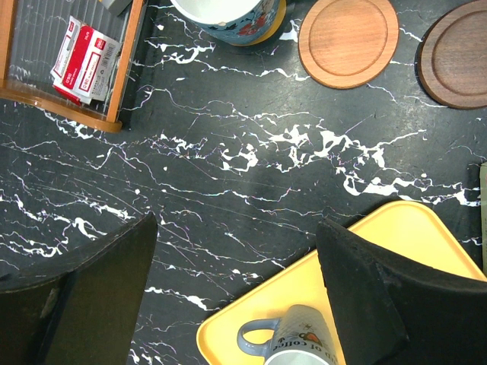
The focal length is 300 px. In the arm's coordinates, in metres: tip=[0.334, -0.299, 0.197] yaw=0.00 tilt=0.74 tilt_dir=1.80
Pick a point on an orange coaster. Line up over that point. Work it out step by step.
Orange coaster: pixel (348, 37)
Going straight down, the gripper lands at: (272, 177)
Error right in the picture ≈ 0.070 m
Error up in the picture ≈ 0.135 m
Picture right, in the arm's axes = (cos(yaw), sin(yaw)) = (cos(0.00), sin(0.00)) = (1.000, 0.000)
Picture up, in the arm's axes = (-sin(yaw), cos(yaw)) = (0.000, 1.000)
Move = error right * picture right + error up * picture up = 0.070 * (1.000, 0.000) + 0.135 * (0.000, 1.000) = (0.070, 0.135) m
New position = tip + move = (0.334, -0.299) + (0.070, 0.135) = (0.404, -0.164) m
Distance to move = sqrt(0.070^2 + 0.135^2) = 0.152 m
Lined up before moving (within 0.02 m)? 0.152 >= 0.02, so no
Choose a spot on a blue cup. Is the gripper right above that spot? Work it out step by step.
Blue cup: pixel (237, 22)
Going straight down, the gripper lands at: (272, 177)
Error right in the picture ≈ -0.015 m
Error up in the picture ≈ 0.122 m
Picture right, in the arm's axes = (cos(yaw), sin(yaw)) = (cos(0.00), sin(0.00)) = (1.000, 0.000)
Picture up, in the arm's axes = (-sin(yaw), cos(yaw)) = (0.000, 1.000)
Move = error right * picture right + error up * picture up = -0.015 * (1.000, 0.000) + 0.122 * (0.000, 1.000) = (-0.015, 0.122) m
New position = tip + move = (0.334, -0.299) + (-0.015, 0.122) = (0.319, -0.177) m
Distance to move = sqrt((-0.015)^2 + 0.122^2) = 0.123 m
Lined up (within 0.02 m)? 0.123 >= 0.02, so no
